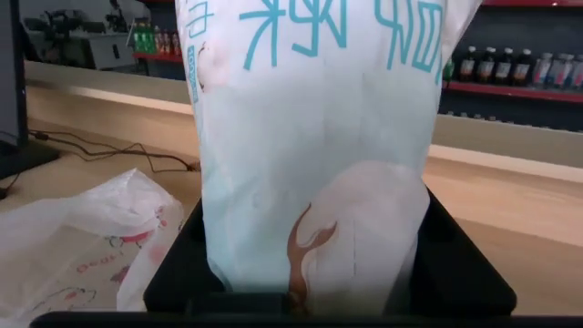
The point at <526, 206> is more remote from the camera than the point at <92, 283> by 6 cm.
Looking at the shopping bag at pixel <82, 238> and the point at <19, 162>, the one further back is the point at <19, 162>.
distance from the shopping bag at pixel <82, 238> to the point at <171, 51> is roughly 194 cm
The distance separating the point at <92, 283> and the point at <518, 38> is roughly 201 cm.
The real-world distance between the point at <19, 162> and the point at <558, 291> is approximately 95 cm.
